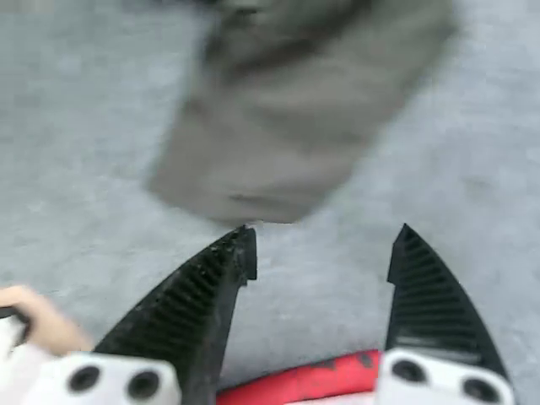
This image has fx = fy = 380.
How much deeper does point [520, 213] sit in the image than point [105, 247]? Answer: 32 millimetres
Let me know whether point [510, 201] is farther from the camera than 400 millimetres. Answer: no
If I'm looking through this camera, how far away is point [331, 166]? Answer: 214 millimetres
